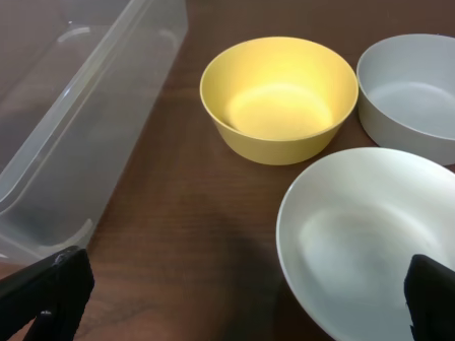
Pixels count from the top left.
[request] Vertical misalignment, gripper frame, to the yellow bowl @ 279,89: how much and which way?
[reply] Up by 2 mm
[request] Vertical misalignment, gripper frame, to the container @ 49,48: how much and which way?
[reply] Up by 30 mm
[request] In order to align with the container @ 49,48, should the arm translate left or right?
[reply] Left
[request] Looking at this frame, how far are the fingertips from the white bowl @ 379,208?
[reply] 159 mm
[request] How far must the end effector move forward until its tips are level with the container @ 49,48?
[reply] 319 mm
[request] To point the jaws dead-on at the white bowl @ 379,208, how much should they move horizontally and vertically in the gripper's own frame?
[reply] Right by 91 mm, down by 53 mm
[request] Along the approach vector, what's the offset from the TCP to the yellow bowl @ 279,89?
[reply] 233 mm
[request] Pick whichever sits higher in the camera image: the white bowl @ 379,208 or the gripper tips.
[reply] The white bowl @ 379,208
